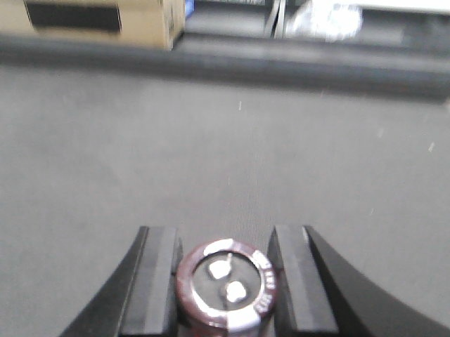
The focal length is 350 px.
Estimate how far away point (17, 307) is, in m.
0.407
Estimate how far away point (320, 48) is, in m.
1.045
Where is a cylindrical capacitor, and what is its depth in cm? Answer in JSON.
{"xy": [226, 277], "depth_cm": 9.5}
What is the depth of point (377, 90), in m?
0.853
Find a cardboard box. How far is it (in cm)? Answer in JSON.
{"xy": [131, 22], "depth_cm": 85.6}
